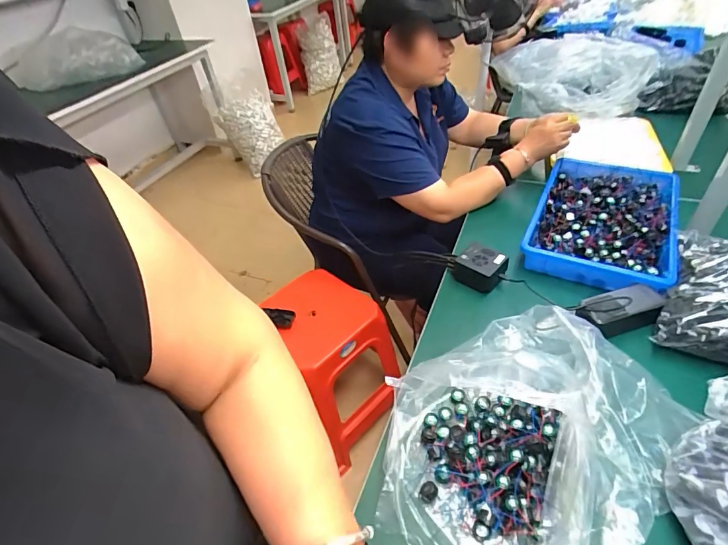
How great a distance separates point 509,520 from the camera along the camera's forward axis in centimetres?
46.8

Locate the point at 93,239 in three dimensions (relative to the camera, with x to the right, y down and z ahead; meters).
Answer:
(-0.127, -0.016, 0.192)

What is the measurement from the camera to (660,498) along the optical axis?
0.479 meters

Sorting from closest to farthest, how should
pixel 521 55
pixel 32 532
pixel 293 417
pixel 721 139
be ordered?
pixel 32 532 → pixel 293 417 → pixel 721 139 → pixel 521 55

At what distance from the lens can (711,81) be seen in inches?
35.23

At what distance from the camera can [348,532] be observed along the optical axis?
26.5 cm

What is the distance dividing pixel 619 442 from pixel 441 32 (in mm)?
910

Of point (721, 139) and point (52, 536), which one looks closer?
point (52, 536)

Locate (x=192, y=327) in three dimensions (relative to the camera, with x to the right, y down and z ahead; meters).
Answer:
(-0.109, 0.035, 0.258)

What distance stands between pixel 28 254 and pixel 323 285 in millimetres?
1046

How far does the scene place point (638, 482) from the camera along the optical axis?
495 mm

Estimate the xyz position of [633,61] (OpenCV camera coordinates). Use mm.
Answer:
(815, -639, 1231)

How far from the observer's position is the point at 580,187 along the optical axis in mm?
946

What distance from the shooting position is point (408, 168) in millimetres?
960

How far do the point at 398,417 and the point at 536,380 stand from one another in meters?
0.204

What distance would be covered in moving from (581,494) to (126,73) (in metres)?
2.539

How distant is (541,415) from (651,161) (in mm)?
821

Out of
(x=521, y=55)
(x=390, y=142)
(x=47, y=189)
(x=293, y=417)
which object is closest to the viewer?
(x=47, y=189)

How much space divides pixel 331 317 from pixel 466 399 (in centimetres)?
56.7

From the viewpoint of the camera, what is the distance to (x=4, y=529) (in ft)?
0.459

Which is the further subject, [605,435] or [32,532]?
[605,435]

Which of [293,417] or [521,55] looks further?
[521,55]

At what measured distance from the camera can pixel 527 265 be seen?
0.798 metres
